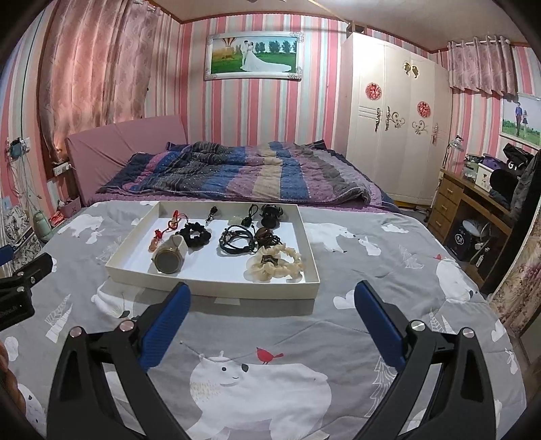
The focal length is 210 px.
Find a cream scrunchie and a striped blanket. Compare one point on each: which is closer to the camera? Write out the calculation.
Cream scrunchie: at (262, 271), depth ≈ 30.8 cm
Striped blanket: at (273, 171), depth ≈ 152.5 cm
Compare the depths: 30.8 < 152.5
Closer to the camera: cream scrunchie
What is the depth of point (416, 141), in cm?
203.7
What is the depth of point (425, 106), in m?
1.790
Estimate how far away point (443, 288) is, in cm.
27.3
